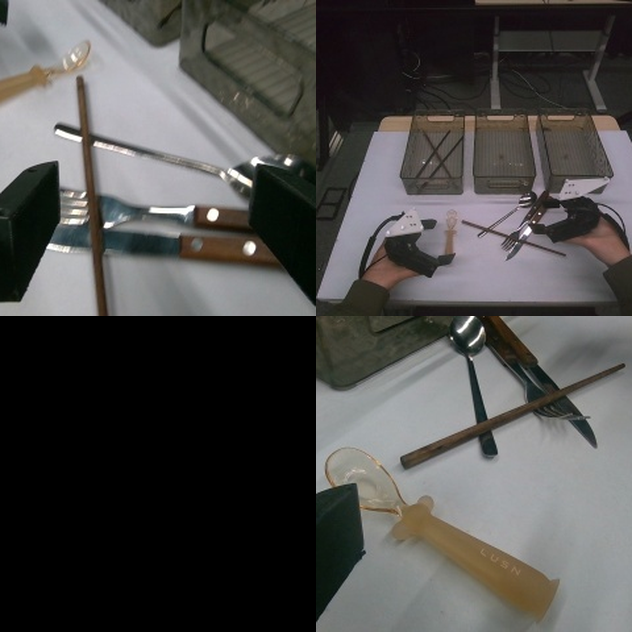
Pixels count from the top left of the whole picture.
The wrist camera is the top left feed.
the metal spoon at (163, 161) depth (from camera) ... 20.1 cm.
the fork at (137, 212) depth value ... 17.6 cm.
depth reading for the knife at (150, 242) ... 16.3 cm.
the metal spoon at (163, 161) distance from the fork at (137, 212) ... 4.3 cm.
